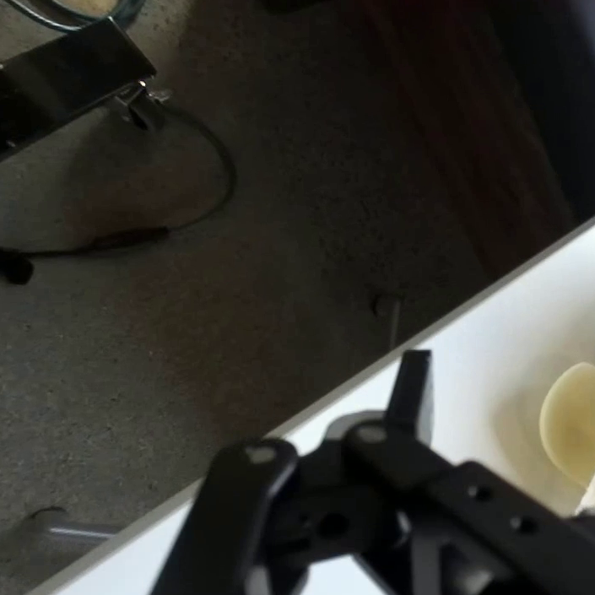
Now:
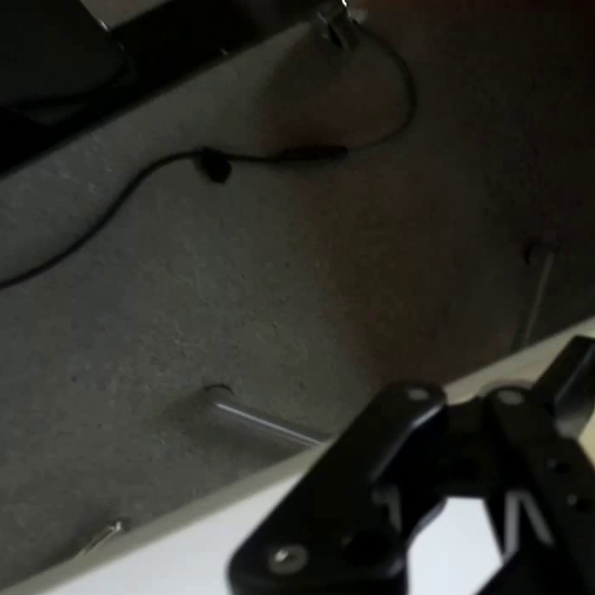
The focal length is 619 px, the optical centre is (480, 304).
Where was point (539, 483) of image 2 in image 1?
on the gripper
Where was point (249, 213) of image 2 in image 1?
[61, 311]
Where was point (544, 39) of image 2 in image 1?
[354, 103]
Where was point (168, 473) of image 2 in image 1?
out of view
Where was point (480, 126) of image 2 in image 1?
[305, 190]
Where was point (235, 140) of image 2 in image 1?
[33, 235]
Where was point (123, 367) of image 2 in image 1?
out of view
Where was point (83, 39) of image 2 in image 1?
out of view
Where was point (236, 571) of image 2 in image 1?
on the gripper
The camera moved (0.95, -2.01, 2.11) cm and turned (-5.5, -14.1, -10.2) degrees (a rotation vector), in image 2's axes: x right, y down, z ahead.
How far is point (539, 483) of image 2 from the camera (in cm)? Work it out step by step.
Same point in image 1: it moves with the camera, so can't triangulate
Depth ≈ 9.6 cm
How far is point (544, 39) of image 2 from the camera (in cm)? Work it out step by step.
Same point in image 1: (354, 103)
Lens distortion: small
With the camera's turn undone = (354, 103) rotated by (5.5, 14.1, 10.2) degrees = (549, 32)
Parallax in y = 32 - 39 = -7 px, too small to triangulate
Depth ≈ 92.6 cm
